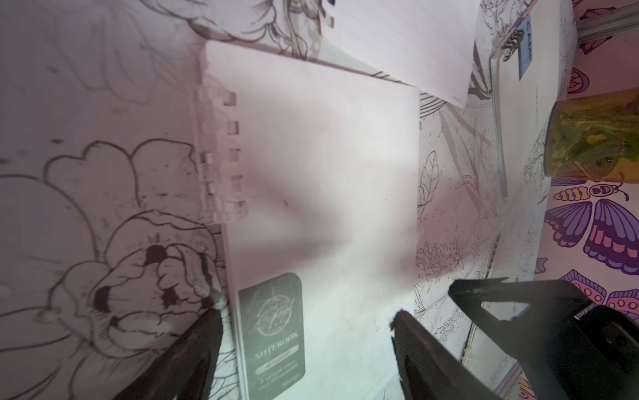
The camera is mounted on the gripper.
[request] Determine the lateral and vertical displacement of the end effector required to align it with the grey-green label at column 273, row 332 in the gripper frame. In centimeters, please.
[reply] left: 1.8 cm / down: 2.1 cm
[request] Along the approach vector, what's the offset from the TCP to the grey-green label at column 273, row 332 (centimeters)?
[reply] approx. 1.0 cm
